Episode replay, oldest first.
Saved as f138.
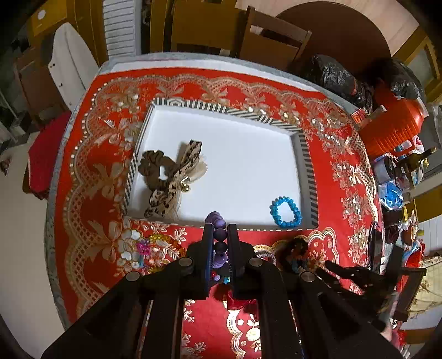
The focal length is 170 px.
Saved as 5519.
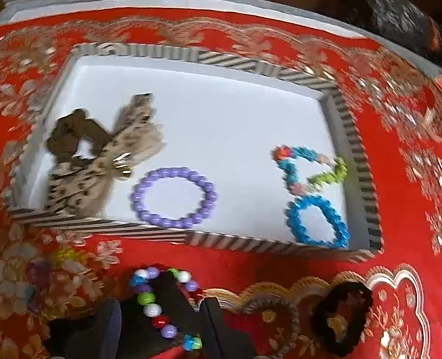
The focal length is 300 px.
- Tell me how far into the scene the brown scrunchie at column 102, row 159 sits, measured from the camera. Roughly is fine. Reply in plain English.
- Depth: 249 millimeters.
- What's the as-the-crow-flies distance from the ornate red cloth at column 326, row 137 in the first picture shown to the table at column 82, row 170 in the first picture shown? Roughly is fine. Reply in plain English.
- About 614 millimeters apart.
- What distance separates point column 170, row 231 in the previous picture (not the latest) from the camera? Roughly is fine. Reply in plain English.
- It's 249 millimeters away.
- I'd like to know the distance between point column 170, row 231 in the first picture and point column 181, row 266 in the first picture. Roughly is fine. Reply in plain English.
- Roughly 187 millimeters in a straight line.
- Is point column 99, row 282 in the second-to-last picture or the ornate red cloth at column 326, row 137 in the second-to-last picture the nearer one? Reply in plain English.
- Point column 99, row 282 in the second-to-last picture, by the look of it.
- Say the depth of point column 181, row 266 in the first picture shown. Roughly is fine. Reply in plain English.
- I'd say 74 millimeters.
